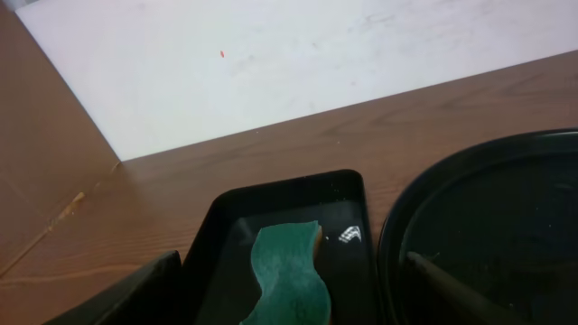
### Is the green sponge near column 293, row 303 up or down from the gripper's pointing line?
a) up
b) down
b) down

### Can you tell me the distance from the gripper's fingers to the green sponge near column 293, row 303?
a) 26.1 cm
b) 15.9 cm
b) 15.9 cm

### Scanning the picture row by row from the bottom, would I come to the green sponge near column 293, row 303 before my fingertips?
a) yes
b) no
a) yes

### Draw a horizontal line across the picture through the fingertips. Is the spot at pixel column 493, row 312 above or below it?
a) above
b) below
b) below

